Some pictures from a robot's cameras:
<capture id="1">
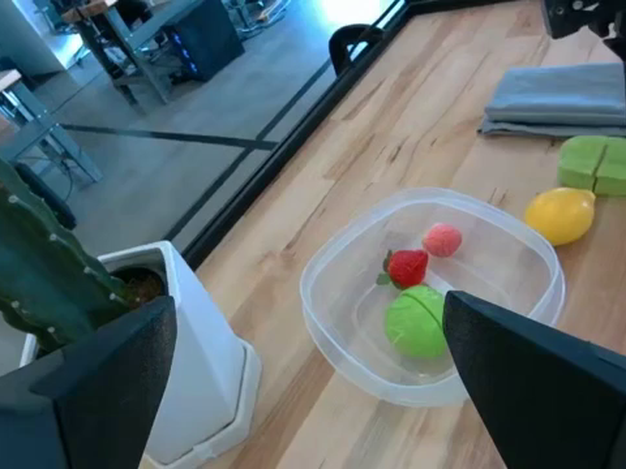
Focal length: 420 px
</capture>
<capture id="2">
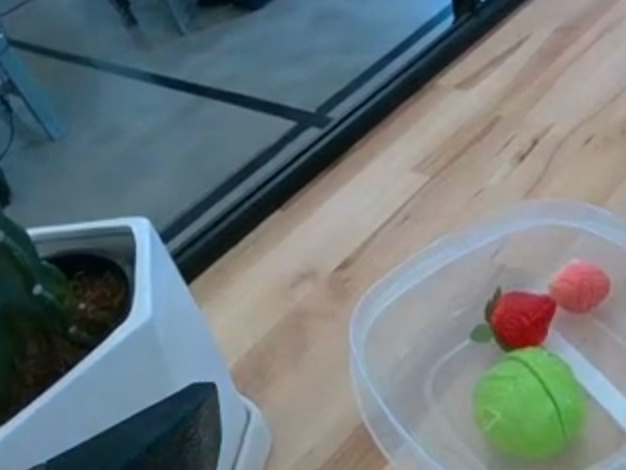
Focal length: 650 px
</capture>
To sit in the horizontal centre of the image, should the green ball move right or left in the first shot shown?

Left.

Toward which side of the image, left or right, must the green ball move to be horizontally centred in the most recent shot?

Left.

